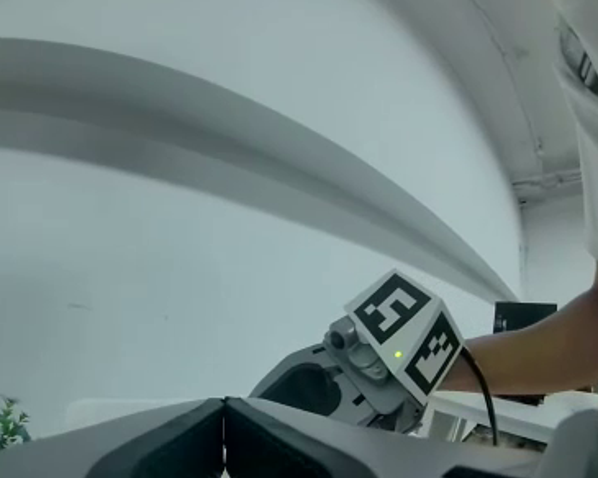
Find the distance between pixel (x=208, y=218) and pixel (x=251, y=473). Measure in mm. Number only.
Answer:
528
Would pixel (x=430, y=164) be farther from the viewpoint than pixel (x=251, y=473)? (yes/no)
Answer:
yes
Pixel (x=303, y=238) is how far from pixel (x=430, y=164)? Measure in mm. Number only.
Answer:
640
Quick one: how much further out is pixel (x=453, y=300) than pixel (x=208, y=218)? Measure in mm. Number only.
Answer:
913
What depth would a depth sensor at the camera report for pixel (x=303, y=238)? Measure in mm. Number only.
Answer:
716
